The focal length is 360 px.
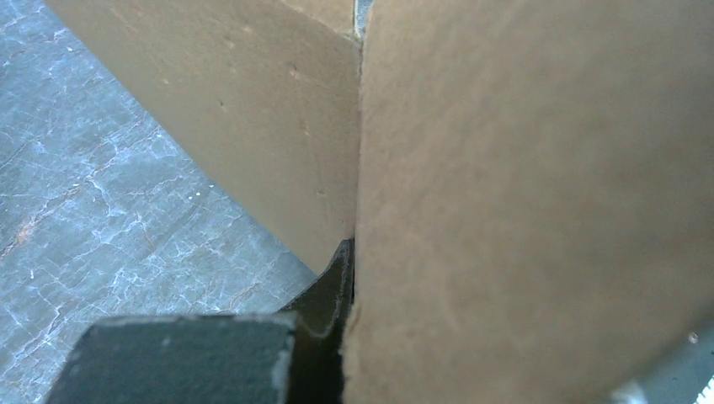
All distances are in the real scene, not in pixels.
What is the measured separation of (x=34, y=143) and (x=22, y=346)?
0.568 feet

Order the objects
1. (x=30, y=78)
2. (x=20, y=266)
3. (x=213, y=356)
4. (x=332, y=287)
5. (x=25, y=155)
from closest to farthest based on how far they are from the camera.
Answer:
(x=213, y=356) → (x=332, y=287) → (x=20, y=266) → (x=25, y=155) → (x=30, y=78)

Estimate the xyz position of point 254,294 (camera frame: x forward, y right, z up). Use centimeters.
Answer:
(30.5, -9.1, -7.6)

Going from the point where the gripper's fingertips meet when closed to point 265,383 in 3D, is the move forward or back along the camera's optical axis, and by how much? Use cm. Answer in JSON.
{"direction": "back", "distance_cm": 11.7}

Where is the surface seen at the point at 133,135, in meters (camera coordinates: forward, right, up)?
(0.338, -0.215, 0.063)

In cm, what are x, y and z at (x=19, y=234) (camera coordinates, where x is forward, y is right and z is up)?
(29.3, -27.9, -2.5)

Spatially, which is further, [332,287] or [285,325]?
[332,287]

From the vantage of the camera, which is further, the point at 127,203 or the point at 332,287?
the point at 127,203

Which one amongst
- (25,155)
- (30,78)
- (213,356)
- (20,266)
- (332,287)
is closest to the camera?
(213,356)

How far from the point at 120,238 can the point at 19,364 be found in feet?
0.35

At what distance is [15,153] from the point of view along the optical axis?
1.035ft

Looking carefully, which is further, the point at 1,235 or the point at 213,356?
the point at 1,235

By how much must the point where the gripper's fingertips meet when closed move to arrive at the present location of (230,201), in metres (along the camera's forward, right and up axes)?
(0.182, -0.119, 0.020)

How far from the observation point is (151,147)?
337mm

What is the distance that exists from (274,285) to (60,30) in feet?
1.12

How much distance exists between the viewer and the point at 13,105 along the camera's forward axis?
0.33 meters

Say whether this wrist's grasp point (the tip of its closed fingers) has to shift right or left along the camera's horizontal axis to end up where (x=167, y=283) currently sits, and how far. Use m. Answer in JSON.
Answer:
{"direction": "left", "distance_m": 0.159}

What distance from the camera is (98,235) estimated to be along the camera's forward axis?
0.992 ft

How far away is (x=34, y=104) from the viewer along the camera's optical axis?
1.096 ft

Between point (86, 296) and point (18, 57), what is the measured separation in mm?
251

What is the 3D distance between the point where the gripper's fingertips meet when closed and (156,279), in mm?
228

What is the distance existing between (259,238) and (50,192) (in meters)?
0.18

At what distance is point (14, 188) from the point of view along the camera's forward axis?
305 millimetres

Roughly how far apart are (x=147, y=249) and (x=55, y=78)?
201mm

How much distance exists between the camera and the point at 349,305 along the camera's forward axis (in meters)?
0.08

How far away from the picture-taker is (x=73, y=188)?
31.2cm

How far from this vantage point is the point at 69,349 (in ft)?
0.89
